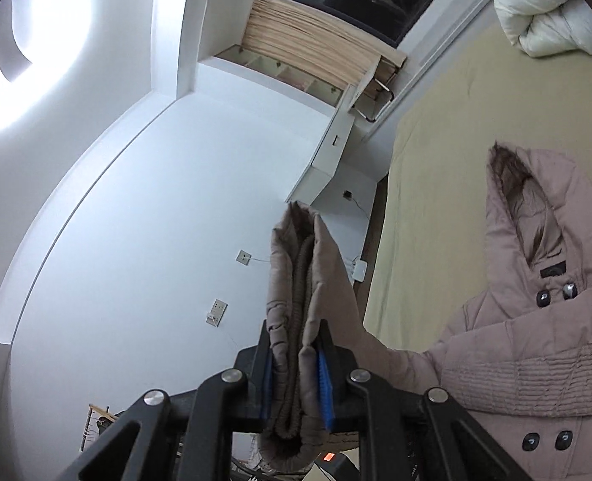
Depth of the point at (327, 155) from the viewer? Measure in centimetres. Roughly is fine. Its depth is about 177 centimetres.
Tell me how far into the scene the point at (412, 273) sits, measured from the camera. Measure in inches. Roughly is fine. The camera is 25 inches from the point at (412, 273).
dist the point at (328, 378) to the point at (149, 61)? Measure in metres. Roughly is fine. My estimate is 2.81 metres.
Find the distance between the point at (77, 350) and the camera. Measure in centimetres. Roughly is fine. Roughly 112 centimetres from the viewpoint.
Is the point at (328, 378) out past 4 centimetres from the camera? Yes.
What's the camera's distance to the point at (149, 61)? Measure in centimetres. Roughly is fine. It's about 174 centimetres away.
